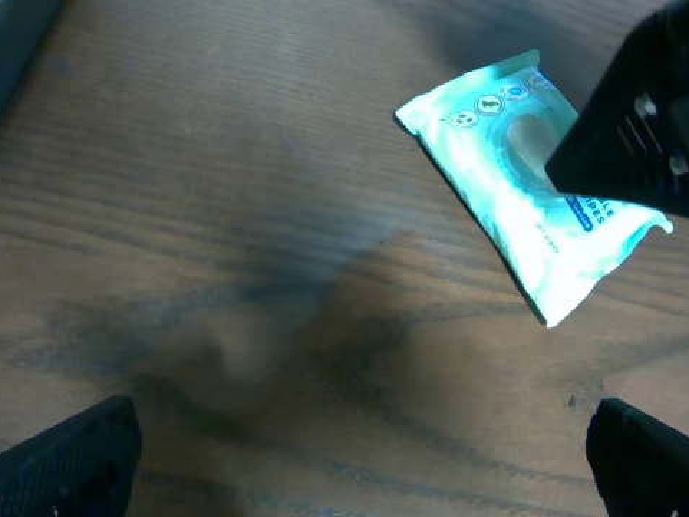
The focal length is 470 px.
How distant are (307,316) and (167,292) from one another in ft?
0.19

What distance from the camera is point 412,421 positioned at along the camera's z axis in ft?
0.61

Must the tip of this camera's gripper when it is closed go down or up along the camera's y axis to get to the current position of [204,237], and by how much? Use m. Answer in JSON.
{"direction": "up", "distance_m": 0.043}

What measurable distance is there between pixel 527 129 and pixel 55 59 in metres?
0.22

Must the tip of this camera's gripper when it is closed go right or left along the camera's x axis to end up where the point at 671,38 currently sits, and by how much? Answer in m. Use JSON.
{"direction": "right", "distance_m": 0.080}

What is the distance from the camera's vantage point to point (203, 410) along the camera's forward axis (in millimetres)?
173

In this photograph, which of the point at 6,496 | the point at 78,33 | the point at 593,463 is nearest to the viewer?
the point at 6,496

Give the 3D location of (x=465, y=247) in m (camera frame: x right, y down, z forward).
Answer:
(0.058, -0.005, 0.222)

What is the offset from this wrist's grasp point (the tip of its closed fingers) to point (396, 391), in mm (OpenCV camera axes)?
(19, 20, 94)

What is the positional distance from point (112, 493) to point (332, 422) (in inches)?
3.99

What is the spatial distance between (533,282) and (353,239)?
8.3cm

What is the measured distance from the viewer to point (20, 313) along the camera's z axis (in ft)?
0.57

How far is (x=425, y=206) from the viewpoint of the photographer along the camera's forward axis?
0.23m

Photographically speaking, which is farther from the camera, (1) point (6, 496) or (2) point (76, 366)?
(2) point (76, 366)

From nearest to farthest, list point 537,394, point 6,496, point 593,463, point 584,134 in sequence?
point 6,496
point 593,463
point 584,134
point 537,394

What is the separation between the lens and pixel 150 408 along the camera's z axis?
17.0cm

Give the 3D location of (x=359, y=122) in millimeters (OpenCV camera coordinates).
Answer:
(8, -69, 238)

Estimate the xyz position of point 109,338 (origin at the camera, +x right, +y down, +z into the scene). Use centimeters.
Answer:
(-8.7, 3.0, 17.6)

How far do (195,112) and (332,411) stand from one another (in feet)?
0.49

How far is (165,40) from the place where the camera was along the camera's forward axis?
234 millimetres

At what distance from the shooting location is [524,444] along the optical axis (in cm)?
19.1

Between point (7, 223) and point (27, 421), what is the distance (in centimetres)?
7.7

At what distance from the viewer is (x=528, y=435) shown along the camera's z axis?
0.19 meters

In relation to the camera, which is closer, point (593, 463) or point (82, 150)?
point (593, 463)

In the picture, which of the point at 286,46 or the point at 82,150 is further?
the point at 286,46

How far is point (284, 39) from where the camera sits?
25.0cm

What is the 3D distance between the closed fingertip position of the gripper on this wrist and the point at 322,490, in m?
0.09
